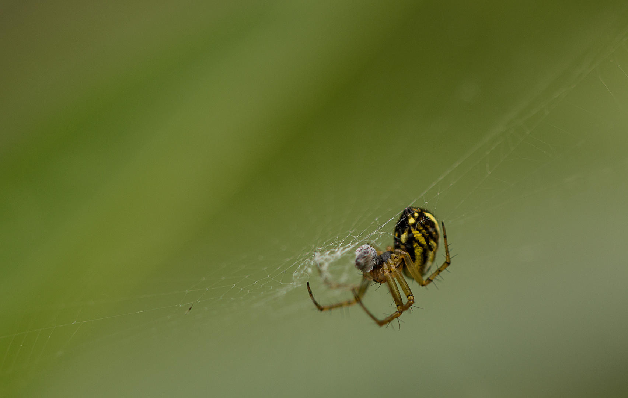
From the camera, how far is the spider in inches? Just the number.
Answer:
1.5
